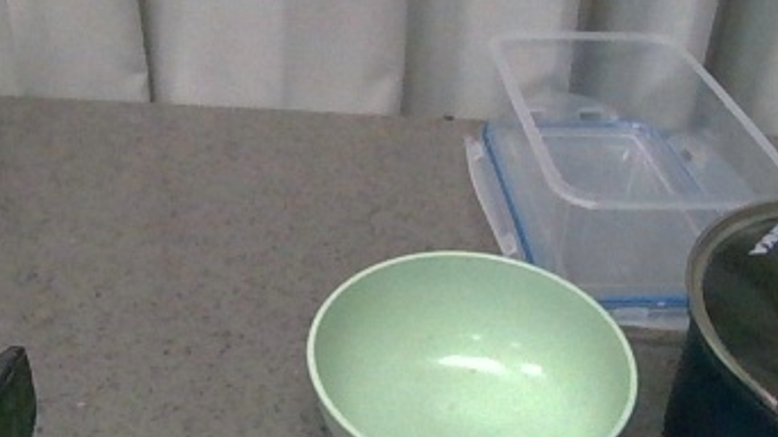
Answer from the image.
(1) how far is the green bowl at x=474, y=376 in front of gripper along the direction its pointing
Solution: About 246 mm
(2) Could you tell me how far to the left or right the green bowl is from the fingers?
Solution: Right: 67 mm
